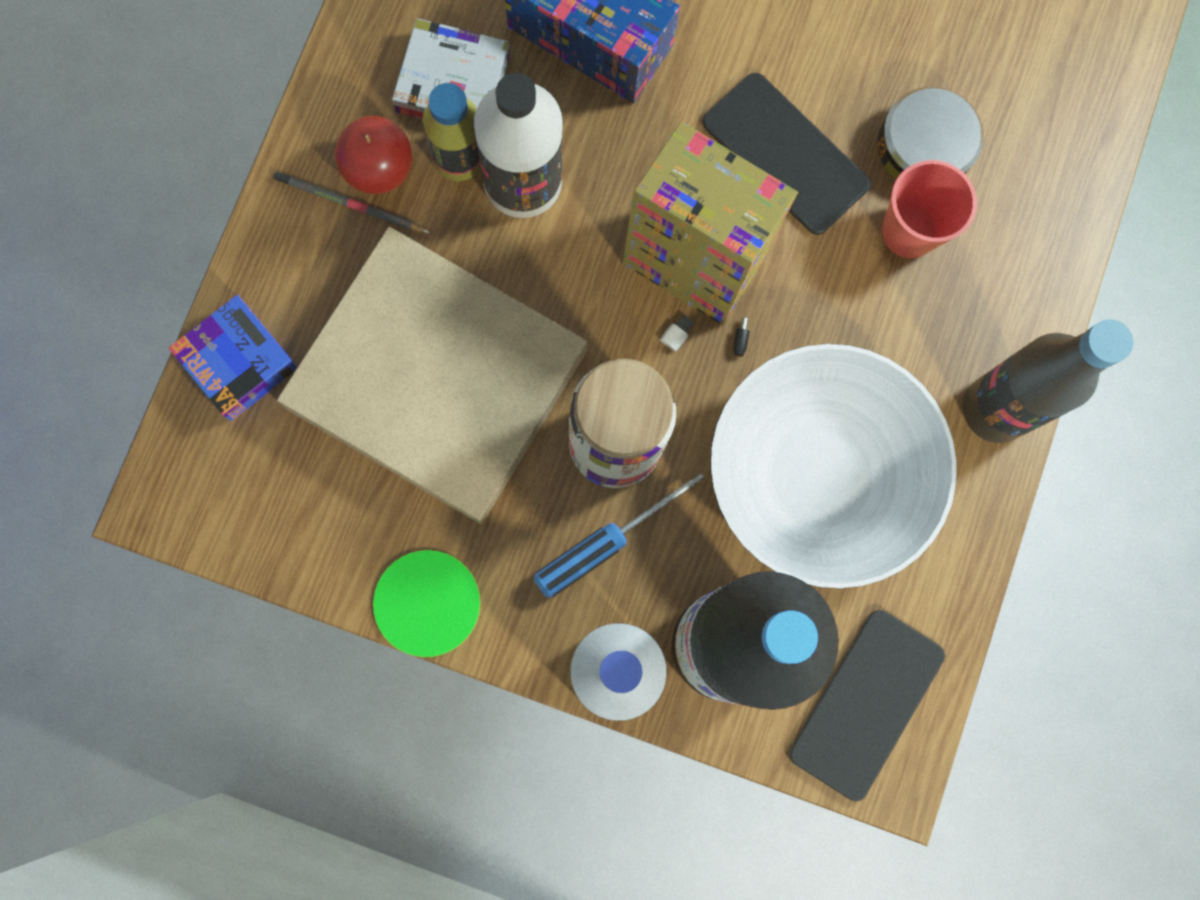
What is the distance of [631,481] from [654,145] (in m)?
0.302

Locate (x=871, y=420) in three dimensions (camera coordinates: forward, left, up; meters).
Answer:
(1.085, -0.225, 0.024)

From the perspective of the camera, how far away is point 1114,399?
2.059 m

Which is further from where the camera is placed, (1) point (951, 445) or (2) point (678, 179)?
(1) point (951, 445)

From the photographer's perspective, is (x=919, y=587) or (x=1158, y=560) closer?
(x=919, y=587)

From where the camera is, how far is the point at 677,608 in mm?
1068

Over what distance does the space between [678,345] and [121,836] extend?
2.844 feet

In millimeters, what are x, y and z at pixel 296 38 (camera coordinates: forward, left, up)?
(2117, 492, 667)

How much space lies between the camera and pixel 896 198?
3.587ft

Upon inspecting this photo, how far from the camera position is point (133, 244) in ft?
6.734

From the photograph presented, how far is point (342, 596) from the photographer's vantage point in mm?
1062

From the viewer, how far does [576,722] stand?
1.952 meters

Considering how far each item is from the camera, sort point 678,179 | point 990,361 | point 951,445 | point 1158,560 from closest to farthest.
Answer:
point 678,179 → point 951,445 → point 990,361 → point 1158,560

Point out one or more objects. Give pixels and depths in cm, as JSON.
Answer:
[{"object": "bottle", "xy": [1043, 381], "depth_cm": 94.6}, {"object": "plug", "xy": [677, 333], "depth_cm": 109.9}]

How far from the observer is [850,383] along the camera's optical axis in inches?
42.33

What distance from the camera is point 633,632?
0.958m

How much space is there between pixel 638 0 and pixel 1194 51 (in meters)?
1.470

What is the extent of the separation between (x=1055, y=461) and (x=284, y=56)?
138.7 centimetres
